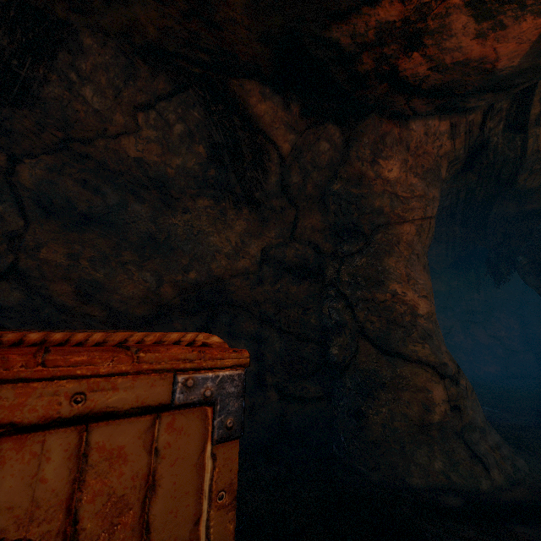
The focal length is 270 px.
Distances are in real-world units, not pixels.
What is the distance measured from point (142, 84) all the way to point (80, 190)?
1867 millimetres

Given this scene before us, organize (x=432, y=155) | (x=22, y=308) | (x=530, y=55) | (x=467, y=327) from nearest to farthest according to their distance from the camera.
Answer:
1. (x=530, y=55)
2. (x=22, y=308)
3. (x=432, y=155)
4. (x=467, y=327)

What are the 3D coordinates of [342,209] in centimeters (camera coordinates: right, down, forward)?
(123, -104, 460)

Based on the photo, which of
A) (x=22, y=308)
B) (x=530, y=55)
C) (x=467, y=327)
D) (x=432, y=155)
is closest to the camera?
(x=530, y=55)

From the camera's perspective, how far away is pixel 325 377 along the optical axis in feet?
15.4

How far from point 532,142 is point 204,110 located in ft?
16.7

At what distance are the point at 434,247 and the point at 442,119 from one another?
644 centimetres

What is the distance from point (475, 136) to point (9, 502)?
18.8 ft

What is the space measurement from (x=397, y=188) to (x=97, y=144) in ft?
14.6

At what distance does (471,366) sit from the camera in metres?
11.4

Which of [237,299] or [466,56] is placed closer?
[466,56]

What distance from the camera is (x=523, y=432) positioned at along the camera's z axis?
4.34 metres

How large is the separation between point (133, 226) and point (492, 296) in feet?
48.2

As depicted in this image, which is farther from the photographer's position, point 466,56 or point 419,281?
point 419,281

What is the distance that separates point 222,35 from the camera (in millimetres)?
3162

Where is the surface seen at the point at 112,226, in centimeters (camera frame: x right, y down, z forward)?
(-251, -71, 430)

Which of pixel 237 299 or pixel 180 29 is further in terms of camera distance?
pixel 237 299

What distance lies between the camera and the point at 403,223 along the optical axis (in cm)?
412

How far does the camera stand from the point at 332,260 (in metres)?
4.93

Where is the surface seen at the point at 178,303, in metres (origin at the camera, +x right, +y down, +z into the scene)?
(-1.44, 0.52, 4.24)

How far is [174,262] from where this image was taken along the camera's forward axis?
4250 millimetres

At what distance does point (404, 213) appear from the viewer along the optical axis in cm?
412

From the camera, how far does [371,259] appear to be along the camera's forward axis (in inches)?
167
